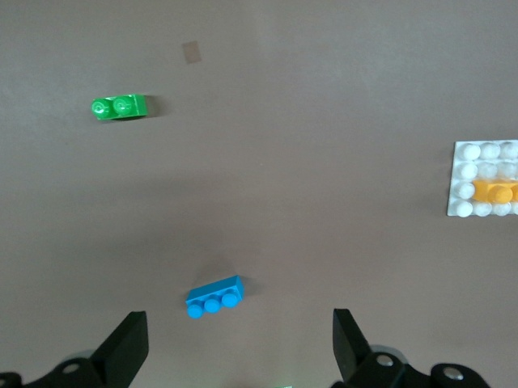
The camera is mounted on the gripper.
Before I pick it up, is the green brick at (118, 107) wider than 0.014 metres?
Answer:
Yes.
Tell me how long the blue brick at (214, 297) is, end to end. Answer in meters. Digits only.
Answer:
0.102
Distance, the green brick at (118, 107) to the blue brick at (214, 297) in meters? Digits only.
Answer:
0.334
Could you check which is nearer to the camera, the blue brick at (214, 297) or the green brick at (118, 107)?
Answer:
green brick
